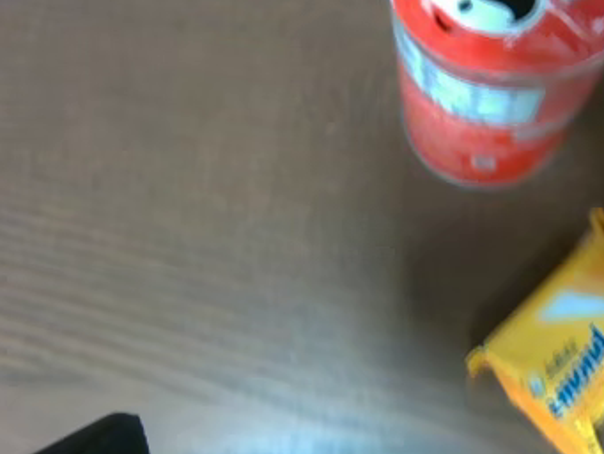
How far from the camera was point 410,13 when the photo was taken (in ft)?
0.457

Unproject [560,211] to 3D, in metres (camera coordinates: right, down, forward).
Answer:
(0.103, -0.006, 0.218)

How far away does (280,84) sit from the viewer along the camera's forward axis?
0.255 meters

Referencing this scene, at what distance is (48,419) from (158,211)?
9.3 cm

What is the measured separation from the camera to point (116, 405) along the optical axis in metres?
0.242

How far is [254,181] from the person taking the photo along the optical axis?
24.8 cm

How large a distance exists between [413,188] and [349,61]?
2.49 inches

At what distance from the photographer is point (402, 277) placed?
0.227m

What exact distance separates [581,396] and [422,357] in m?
0.062

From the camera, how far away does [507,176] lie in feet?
0.696

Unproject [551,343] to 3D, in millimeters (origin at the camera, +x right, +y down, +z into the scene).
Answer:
(85, 40, 186)

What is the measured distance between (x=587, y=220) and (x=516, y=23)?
0.112 metres

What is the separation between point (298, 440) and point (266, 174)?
0.353 feet

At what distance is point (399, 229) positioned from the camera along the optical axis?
0.757ft

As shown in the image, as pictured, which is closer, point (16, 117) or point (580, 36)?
point (580, 36)

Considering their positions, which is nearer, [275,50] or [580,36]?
[580,36]

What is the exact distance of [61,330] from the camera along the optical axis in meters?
0.253

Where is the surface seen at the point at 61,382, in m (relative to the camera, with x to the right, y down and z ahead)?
(-0.095, 0.062, 0.249)

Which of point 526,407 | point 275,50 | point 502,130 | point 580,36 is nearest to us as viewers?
point 580,36

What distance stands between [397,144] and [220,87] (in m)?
0.081

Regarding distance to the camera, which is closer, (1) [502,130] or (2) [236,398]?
(1) [502,130]

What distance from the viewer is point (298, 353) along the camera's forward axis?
9.05 inches

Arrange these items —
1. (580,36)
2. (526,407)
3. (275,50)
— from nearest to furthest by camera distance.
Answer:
1. (580,36)
2. (526,407)
3. (275,50)
